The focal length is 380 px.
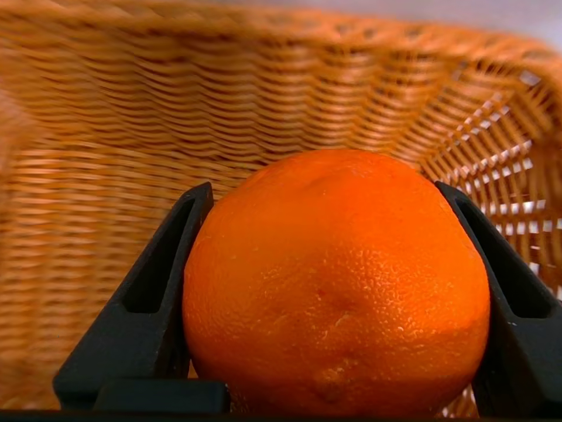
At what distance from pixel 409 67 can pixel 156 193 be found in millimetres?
138

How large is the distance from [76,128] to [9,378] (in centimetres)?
12.6

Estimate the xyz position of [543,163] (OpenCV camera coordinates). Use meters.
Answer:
(0.103, -0.019, 0.147)

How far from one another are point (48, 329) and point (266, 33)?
17.3cm

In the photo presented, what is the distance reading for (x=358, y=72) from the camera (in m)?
0.148

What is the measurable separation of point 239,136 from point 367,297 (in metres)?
0.136

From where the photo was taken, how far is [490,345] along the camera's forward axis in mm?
83

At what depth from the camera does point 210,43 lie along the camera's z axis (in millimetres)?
140

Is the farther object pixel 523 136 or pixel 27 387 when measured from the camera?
pixel 27 387

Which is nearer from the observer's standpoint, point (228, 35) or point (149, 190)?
point (228, 35)

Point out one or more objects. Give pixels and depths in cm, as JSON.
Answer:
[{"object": "orange wicker basket", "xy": [84, 146], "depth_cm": 20.5}]

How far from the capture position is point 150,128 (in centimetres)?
19.2

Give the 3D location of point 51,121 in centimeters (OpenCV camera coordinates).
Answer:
(-11.6, -4.6, 19.5)

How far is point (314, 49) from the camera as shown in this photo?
0.140 metres

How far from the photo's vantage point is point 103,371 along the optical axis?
0.070m

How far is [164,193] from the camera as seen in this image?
0.205m

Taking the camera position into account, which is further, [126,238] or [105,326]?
[126,238]

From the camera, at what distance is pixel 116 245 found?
0.198 meters
